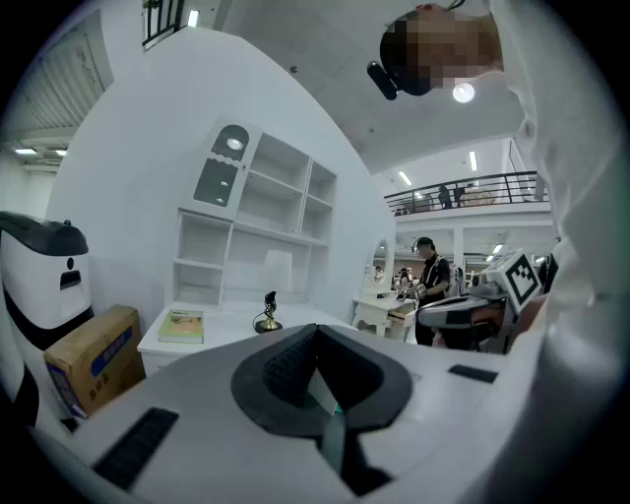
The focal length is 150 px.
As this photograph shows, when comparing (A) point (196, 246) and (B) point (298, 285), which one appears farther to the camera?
(B) point (298, 285)

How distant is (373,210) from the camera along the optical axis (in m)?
2.011

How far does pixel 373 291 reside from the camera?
1.843 meters

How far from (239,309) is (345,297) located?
3.840ft

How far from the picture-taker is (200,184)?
24.48 inches

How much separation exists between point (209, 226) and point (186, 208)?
0.893 ft

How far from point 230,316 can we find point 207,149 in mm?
927

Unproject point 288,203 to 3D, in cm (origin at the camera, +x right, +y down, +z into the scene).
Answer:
(-20.6, -39.3, 115.6)

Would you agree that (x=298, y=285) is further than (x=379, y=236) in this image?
No

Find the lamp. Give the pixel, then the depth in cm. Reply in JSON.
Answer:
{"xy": [269, 312], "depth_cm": 65.4}

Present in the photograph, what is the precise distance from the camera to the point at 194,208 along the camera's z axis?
2.008 ft

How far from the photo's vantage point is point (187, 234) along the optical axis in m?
0.765

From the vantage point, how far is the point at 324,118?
56.55 inches

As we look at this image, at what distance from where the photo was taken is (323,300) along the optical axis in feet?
3.687

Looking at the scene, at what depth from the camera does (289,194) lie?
1045 mm

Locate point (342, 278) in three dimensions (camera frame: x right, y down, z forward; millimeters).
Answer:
(303, 289, 1606)

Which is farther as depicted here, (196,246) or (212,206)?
(196,246)

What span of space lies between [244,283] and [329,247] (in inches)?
27.13
